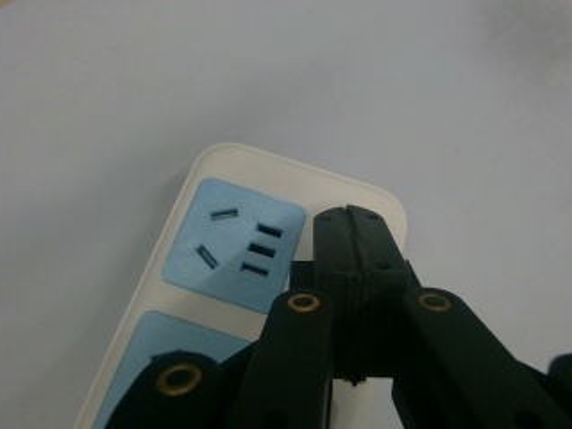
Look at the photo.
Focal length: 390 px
If I'm looking through this camera, how far away is the spot at pixel (344, 68)?
(1) 0.175 metres
(2) 0.295 metres
(3) 0.103 metres
1

whats closer to the camera the end blue socket seen at (235, 245) or the spot at pixel (546, 100)
(1) the end blue socket seen at (235, 245)
(2) the spot at pixel (546, 100)
1

Verify: the spot at pixel (56, 97) has smaller depth from the camera than the spot at pixel (388, 349).
(1) No
(2) Yes
1

